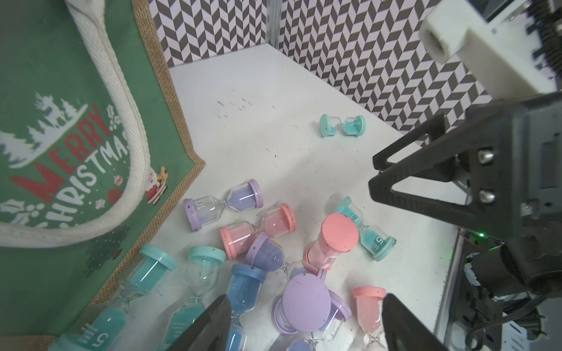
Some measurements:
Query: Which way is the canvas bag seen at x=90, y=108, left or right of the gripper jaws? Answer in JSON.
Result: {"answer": "left"}
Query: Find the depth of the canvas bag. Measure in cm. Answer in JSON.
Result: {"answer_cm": 15.7}
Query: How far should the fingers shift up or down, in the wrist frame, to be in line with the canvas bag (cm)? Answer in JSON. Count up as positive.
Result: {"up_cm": 6.7}
